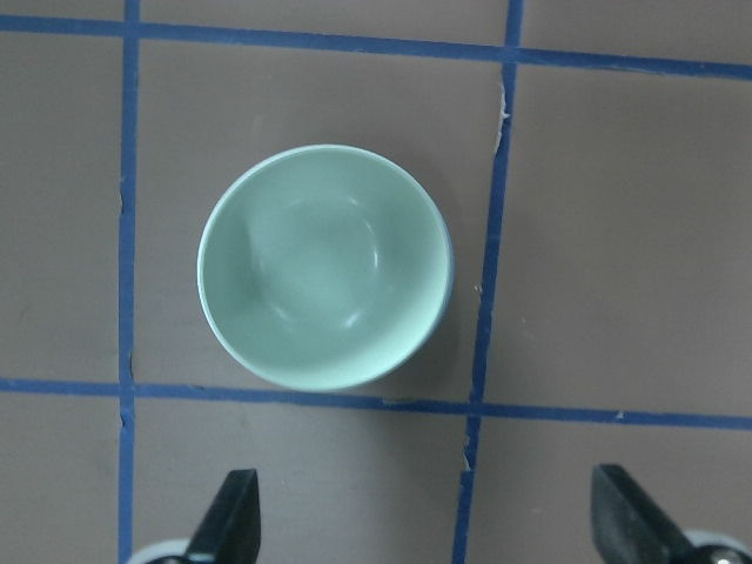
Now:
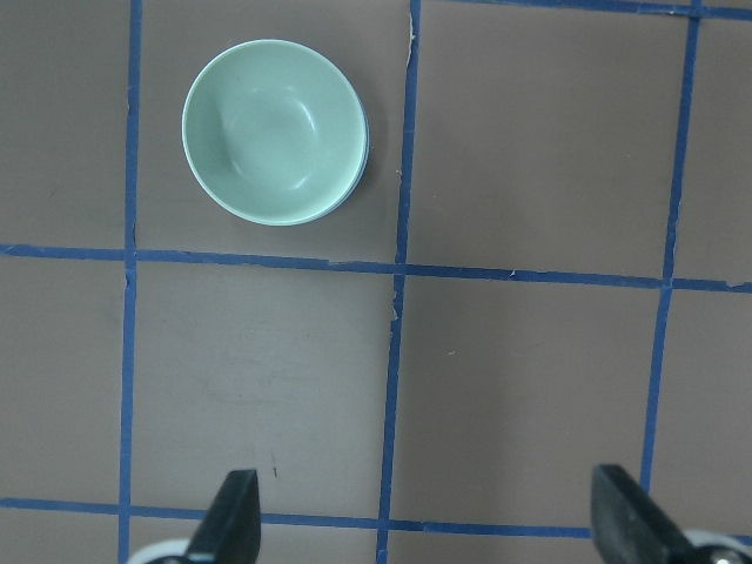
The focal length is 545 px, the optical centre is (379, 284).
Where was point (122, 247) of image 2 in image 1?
[116, 380]
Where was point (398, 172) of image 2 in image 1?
[477, 289]
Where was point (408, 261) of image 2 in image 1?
[486, 399]
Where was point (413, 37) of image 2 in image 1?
[504, 114]
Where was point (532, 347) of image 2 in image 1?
hidden
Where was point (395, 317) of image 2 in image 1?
[466, 468]
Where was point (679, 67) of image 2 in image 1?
out of view
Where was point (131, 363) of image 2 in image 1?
[130, 521]
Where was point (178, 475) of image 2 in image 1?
out of view
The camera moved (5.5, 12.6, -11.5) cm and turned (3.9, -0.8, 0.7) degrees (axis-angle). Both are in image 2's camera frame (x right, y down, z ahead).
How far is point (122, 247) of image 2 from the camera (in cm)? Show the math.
Same point in image 1: (116, 380)
Lens distortion: small
With the camera's turn undone = (116, 380) rotated by (-3.9, 0.8, -0.7) degrees = (123, 421)
Shift in y = 421 − 247 = 174 px
Pixels from centre = 421 − 284 = 137 px
Depth = (focal length × move down − pixels from centre × move ahead) ÷ shift = (545 × 12.6 − 137 × (-11.5)) ÷ 174 = (6867 − (-1575.5)) ÷ 174 = 8442.5 ÷ 174 = 48.5 cm
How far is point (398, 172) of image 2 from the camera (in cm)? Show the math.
Same point in image 1: (477, 289)
Lens distortion: small
With the camera's turn undone = (477, 289) rotated by (-3.9, 0.8, -0.7) degrees = (485, 325)
Shift in y = 325 − 172 = 153 px
Pixels from centre = 325 − 284 = 41 px
Depth = (focal length × move down − pixels from centre × move ahead) ÷ shift = (545 × 12.6 − 41 × (-11.5)) ÷ 153 = (6867 − (-471.5)) ÷ 153 = 7338.5 ÷ 153 = 48.0 cm
